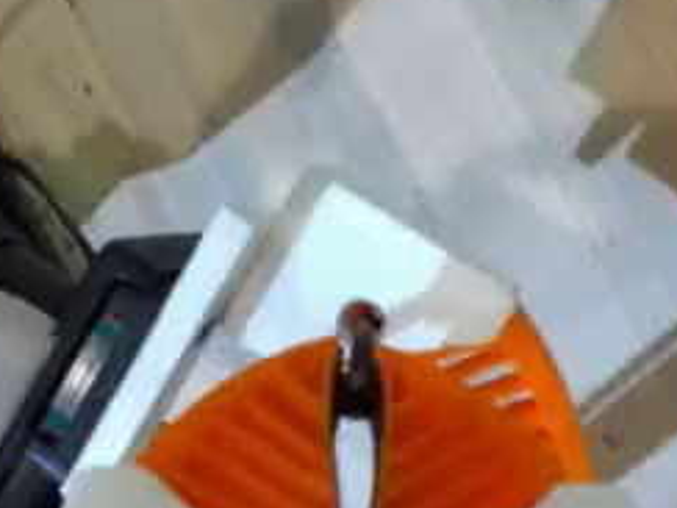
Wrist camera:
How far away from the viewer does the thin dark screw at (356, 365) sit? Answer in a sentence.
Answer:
Measured from the camera, the thin dark screw at (356, 365) is 16.4 cm away.
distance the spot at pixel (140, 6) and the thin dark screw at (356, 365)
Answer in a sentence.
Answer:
A string stretched from the spot at pixel (140, 6) to the thin dark screw at (356, 365) would measure 27.3 cm.
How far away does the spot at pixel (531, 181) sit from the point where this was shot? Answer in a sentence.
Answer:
In this image, the depth of the spot at pixel (531, 181) is roughly 36.7 cm.
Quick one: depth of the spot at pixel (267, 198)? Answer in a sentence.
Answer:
The spot at pixel (267, 198) is at a depth of 39.5 cm.
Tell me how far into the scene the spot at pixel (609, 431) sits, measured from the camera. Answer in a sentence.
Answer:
Seen from the camera, the spot at pixel (609, 431) lies at a depth of 36.7 cm.
